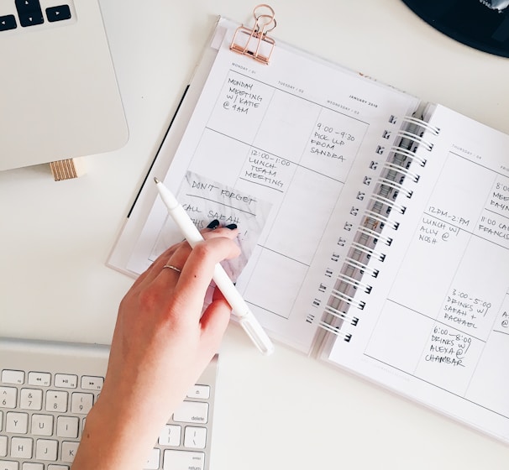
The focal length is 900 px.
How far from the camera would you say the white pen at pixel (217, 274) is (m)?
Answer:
0.619
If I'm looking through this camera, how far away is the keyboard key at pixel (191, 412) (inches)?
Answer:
25.2
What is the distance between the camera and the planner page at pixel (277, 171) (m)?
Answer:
0.658
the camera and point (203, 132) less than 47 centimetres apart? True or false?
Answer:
false
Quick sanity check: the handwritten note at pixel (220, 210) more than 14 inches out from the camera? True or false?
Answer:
true
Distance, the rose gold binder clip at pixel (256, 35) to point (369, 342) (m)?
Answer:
0.239
